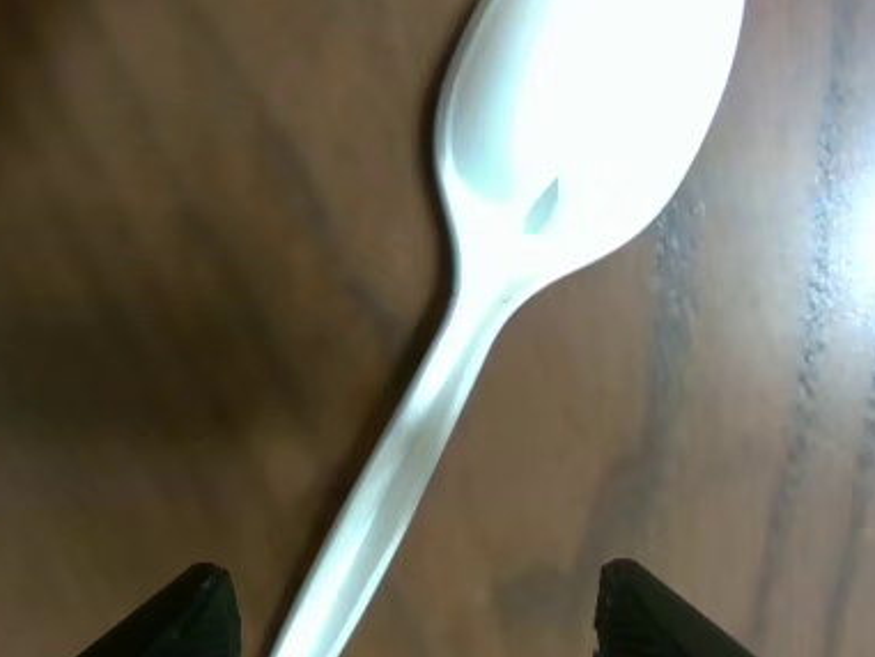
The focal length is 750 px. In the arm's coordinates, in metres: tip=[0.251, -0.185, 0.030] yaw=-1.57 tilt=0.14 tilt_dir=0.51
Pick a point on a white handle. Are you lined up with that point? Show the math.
White handle: at (357, 552)
Going straight down, the gripper lands at: (420, 474)
Offset right in the image ≈ -0.011 m
Offset up in the image ≈ -0.017 m
Image right, in the arm's axes = (cos(yaw), sin(yaw)) = (cos(-1.57), sin(-1.57)) = (0.001, -1.000)
Image up, in the arm's axes = (-sin(yaw), cos(yaw)) = (1.000, 0.001)
Move = offset right × image right + offset up × image up = -0.011 × (0.001, -1.000) + (-0.017) × (1.000, 0.001) = (-0.017, 0.011) m
Target = tip + move = (0.251, -0.185) + (-0.017, 0.011) = (0.234, -0.174) m
Distance to move = √((-0.017)² + 0.011²) = 0.02025 m
Lined up (within 0.02 m)? 0.02025 ≥ 0.02, so no
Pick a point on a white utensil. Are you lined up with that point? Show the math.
White utensil: at (586, 76)
Going straight down, the gripper lands at: (420, 474)
Offset right in the image ≈ 0.023 m
Offset up in the image ≈ 0.067 m
Image right, in the arm's axes = (cos(yaw), sin(yaw)) = (cos(-1.57), sin(-1.57)) = (0.001, -1.000)
Image up, in the arm's axes = (-sin(yaw), cos(yaw)) = (1.000, 0.001)
Move = offset right × image right + offset up × image up = 0.023 × (0.001, -1.000) + 0.067 × (1.000, 0.001) = (0.067, -0.023) m
Target = tip + move = (0.251, -0.185) + (0.067, -0.023) = (0.318, -0.208) m
Distance to move = √(0.067² + (-0.023)²) = 0.071 m
Lined up (within 0.02 m)? 0.071 ≥ 0.02, so no
